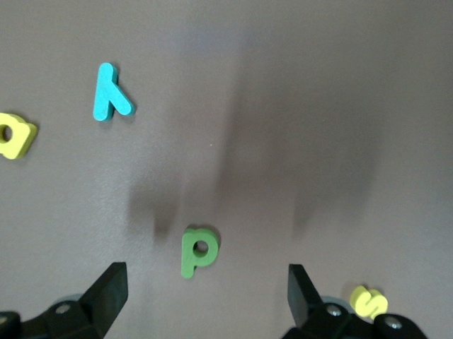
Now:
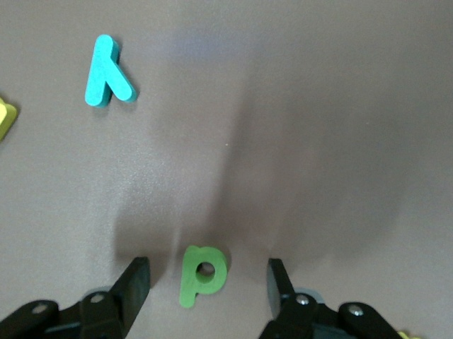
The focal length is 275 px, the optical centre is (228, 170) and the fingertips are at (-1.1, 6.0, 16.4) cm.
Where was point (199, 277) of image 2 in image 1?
[196, 253]
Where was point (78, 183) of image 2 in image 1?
[91, 184]
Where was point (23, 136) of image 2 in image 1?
[43, 149]
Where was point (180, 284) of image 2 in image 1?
[181, 260]
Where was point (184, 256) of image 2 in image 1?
[182, 237]
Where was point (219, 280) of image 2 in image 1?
[212, 254]
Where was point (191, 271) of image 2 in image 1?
[189, 249]
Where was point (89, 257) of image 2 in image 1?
[104, 244]
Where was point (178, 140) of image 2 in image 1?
[171, 144]
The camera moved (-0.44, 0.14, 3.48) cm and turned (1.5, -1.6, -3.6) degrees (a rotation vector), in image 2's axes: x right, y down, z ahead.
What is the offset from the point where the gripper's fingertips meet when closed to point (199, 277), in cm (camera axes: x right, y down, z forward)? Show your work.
Match in image 1: (196, 253)
Lens distortion: small, but the shift is too small to rely on once the turn is undone
Estimated depth: about 14.9 cm
Right of the camera = (x - centre x) * depth / focal length = (199 - 228) * 14.9 / 275 = -1.6 cm
Down from the camera = (y - centre y) * depth / focal length = (277 - 170) * 14.9 / 275 = 5.8 cm
Offset = (right, down, depth) - fingertips = (-1.6, 5.8, 14.9) - (-1.1, 6.0, 16.4) = (-0.5, -0.2, -1.5) cm
If I closed now, would that point be between the fingertips? yes
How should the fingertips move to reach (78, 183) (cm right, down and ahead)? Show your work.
Match in image 1: (91, 184)
Lens distortion: small
Without the rotation = (91, 184) rotated by (-1.5, 1.6, 3.6) degrees = (99, 183)
Shift in x = 99 - 78 = 21 px
Pixels from centre = 99 - 228 = -129 px
Depth = (focal length * move right - pixels from centre * move ahead) / shift = (275 * (-0.44) - (-129) * 3.48) / 21 = (-121 - (-448.92)) / 21 = 327.92 / 21 = 15.6 cm
Right of the camera = (x - centre x) * depth / focal length = (78 - 228) * 15.6 / 275 = -8.5 cm
Down from the camera = (y - centre y) * depth / focal length = (183 - 170) * 15.6 / 275 = 0.7 cm
Offset = (right, down, depth) - fingertips = (-8.5, 0.7, 15.6) - (-1.1, 6.0, 16.4) = (-7.4, -5.3, -0.8) cm
If I closed now, would that point be between the fingertips? no
